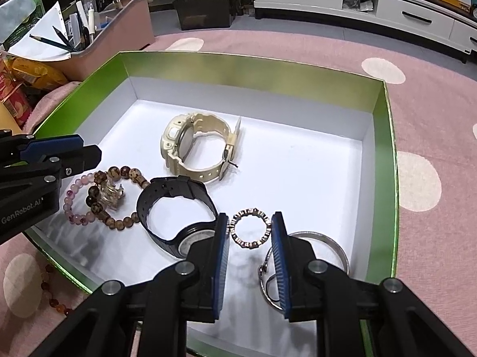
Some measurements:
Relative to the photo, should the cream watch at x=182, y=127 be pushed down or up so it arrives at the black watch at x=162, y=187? down
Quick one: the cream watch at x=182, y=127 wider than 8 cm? no
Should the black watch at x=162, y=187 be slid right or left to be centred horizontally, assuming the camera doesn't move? right
